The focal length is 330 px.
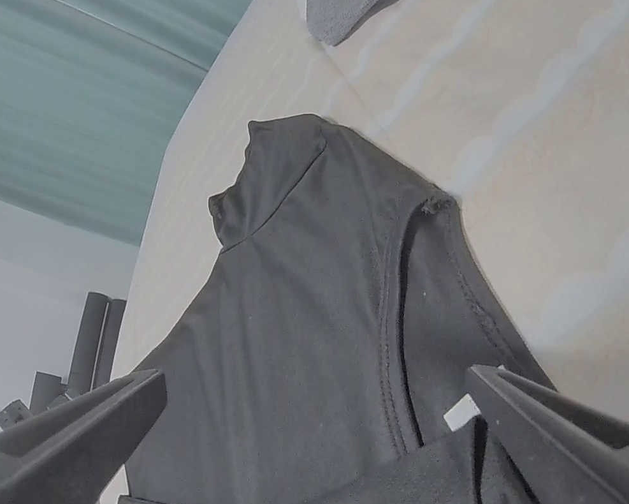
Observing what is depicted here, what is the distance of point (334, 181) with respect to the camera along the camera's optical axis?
225mm

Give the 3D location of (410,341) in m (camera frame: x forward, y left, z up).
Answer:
(0.143, -0.042, -0.040)

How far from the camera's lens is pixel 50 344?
184.5cm

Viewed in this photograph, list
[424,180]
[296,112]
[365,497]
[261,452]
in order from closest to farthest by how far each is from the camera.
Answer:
[365,497] → [424,180] → [261,452] → [296,112]

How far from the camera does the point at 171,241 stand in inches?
24.27

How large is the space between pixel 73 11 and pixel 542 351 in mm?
1936

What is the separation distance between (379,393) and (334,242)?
94 mm

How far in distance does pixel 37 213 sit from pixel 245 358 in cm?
282.3

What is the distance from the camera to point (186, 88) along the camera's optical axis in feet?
4.969

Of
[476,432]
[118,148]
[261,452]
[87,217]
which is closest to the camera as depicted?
[476,432]

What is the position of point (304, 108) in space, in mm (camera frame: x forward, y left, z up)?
(303, 10, 138)

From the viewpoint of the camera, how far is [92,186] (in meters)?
2.009

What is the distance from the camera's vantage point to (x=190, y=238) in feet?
1.635

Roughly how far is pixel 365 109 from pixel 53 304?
2606 millimetres

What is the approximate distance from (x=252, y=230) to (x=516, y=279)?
23.7 centimetres

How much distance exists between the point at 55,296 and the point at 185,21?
6.639ft

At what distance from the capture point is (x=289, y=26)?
443 mm

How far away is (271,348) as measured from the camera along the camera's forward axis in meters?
0.230

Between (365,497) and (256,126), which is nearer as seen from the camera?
(365,497)

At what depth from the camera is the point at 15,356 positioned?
1.655 metres

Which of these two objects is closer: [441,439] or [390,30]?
[441,439]

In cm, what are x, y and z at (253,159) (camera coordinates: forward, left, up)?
(36.7, 7.1, 10.5)

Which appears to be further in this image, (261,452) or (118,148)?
(118,148)
